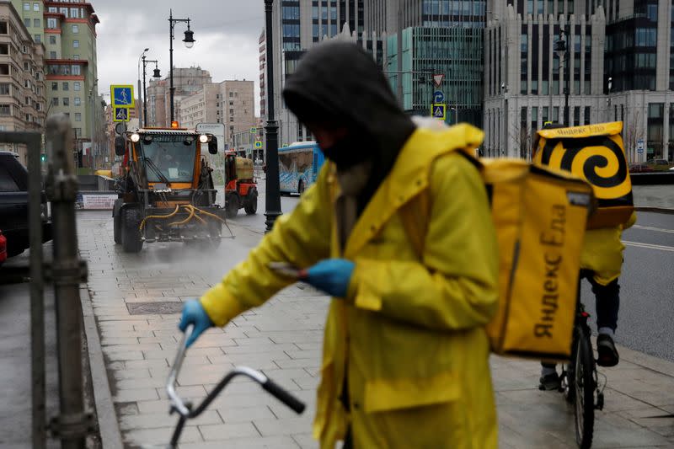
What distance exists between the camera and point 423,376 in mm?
2254

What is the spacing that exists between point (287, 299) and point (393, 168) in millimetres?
7911

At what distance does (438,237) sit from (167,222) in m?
15.0

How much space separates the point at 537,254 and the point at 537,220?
0.10m

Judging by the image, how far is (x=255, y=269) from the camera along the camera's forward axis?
2619mm

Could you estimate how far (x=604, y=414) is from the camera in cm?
530

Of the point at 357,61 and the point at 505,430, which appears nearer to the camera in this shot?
the point at 357,61

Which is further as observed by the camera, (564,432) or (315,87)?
(564,432)

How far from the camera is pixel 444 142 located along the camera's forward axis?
2.23 metres

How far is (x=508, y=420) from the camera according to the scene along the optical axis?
17.0 feet

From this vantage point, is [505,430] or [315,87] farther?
[505,430]

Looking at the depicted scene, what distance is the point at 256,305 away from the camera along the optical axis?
264 centimetres

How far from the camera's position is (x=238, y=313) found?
8.72 ft

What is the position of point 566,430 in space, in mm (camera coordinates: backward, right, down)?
(-4988, 1402, 1260)

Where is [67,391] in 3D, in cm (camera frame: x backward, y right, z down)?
(-245, -81, 50)

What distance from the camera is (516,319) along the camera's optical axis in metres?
2.35

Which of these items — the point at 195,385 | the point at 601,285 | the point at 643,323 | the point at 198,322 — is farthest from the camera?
the point at 643,323

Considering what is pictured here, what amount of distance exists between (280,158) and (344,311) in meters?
46.1

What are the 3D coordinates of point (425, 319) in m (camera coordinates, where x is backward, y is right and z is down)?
(-2.14, 0.23, 0.25)

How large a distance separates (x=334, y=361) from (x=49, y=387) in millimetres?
4796

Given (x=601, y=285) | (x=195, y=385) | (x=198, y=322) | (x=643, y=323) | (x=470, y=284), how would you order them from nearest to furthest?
1. (x=470, y=284)
2. (x=198, y=322)
3. (x=601, y=285)
4. (x=195, y=385)
5. (x=643, y=323)

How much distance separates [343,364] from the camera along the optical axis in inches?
95.8

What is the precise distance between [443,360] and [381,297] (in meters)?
0.29
